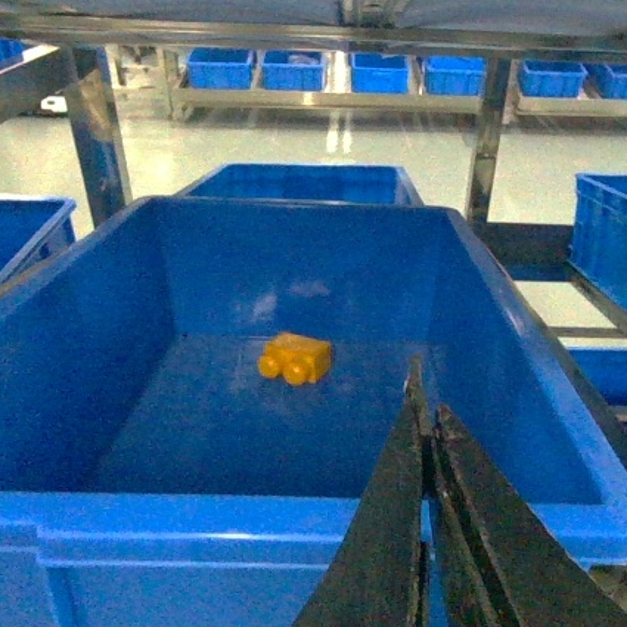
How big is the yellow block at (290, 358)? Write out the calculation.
True size ≈ 7.3 cm
Edge pixels: (263, 352), (329, 368)
Size in pixels = √((329 − 263)² + (368 − 352)²) = 68 px
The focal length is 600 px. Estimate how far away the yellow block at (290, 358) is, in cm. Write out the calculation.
Distance = focal length × true size ÷ size in pixels = 600 × 7.3 ÷ 68 = 64.4 cm
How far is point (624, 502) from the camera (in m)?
0.24
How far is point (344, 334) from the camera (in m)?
0.72
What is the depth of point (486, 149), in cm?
102.4
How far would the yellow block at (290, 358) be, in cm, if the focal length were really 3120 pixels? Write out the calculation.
Distance = focal length × true size ÷ size in pixels = 3120 × 7.3 ÷ 68 = 334.9 cm
